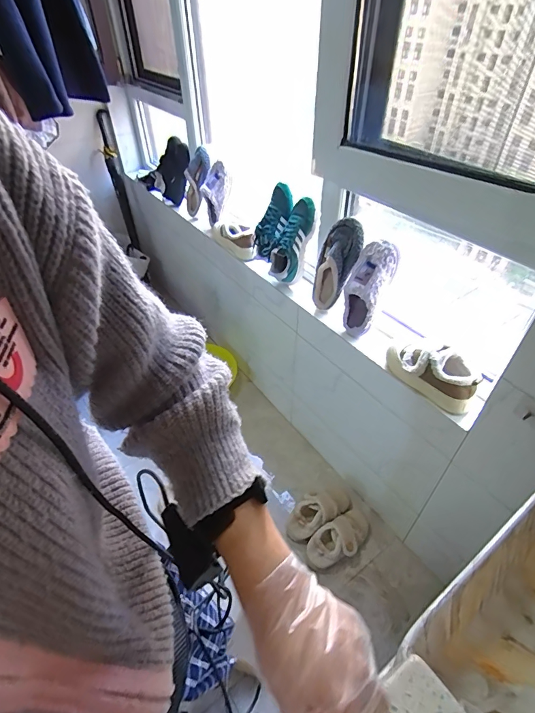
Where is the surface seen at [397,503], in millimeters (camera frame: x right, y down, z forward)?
(407, 461, 1219)

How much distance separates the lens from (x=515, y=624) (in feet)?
1.685

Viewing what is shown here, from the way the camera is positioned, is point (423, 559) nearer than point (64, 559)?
No

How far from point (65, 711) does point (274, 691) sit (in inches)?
5.34

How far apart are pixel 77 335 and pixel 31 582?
0.140 metres

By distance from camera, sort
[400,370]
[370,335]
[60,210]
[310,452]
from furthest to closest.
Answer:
1. [310,452]
2. [370,335]
3. [400,370]
4. [60,210]

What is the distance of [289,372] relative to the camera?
1458 millimetres

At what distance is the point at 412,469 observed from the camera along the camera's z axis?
1.106 metres

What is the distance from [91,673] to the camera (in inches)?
10.36

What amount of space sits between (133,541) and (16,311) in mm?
261

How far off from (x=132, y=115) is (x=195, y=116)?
1.841ft

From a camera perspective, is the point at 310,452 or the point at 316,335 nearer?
the point at 316,335

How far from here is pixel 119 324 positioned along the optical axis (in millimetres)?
276

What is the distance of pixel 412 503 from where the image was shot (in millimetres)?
1167

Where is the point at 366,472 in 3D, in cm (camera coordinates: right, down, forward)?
(32.8, 38.4, 129.1)

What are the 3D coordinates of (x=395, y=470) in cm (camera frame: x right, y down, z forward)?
(38.4, 34.1, 116.7)

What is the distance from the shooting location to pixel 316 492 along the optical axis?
4.309 feet

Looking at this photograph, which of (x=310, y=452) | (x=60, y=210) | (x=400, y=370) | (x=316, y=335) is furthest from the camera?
(x=310, y=452)

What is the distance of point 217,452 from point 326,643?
15.7cm

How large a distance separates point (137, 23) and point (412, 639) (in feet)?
7.110

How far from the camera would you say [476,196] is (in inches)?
28.32

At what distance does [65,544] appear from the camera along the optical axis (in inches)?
8.78

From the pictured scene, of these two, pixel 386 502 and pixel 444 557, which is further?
pixel 386 502
